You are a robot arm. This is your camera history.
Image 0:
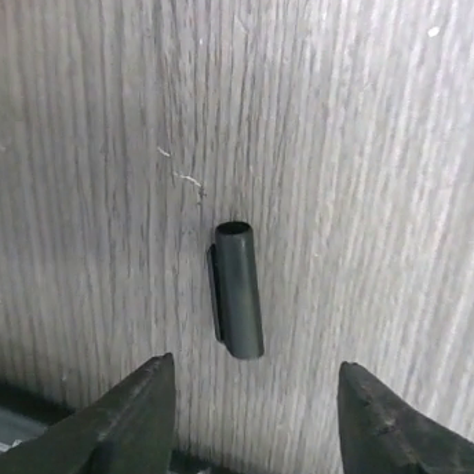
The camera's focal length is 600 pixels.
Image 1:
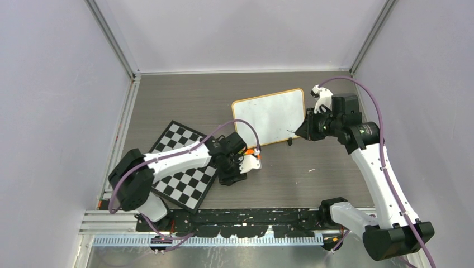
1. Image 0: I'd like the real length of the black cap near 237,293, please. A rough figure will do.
approx. 0.04 m
